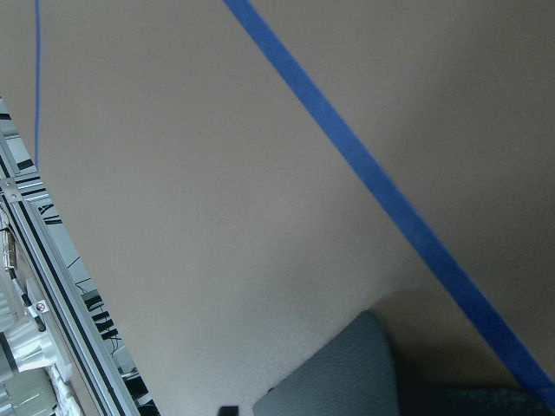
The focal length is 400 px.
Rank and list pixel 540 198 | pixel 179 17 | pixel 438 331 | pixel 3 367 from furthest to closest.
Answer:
pixel 3 367 → pixel 179 17 → pixel 438 331 → pixel 540 198

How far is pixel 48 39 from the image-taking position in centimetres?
35.0

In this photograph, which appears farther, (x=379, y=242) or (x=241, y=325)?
(x=241, y=325)

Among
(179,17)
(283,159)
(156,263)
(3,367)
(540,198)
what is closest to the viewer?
(540,198)

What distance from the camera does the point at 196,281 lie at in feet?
0.91

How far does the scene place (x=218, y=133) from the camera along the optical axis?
0.21 m

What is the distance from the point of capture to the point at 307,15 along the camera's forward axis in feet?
0.47

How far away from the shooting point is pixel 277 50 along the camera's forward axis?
0.525ft

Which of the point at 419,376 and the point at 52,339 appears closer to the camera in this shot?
the point at 419,376

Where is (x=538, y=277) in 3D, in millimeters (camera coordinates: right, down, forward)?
(74, 20, 113)

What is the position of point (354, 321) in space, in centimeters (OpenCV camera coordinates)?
(3.3, 4.9, 17.2)

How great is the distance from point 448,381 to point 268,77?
13.8cm

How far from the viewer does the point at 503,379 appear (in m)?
0.13

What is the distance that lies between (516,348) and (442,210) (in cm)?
4.8

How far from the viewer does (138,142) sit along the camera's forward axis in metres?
0.28

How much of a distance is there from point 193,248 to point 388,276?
5.85 inches

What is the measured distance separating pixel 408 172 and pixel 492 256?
37 mm

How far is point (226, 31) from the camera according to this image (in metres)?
0.18

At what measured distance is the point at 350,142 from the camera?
0.15 metres

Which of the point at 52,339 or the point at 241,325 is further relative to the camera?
the point at 52,339

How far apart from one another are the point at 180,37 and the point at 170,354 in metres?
0.27

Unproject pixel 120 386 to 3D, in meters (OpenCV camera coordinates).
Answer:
(-0.365, 0.421, 0.929)

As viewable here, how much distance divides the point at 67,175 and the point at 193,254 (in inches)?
9.55
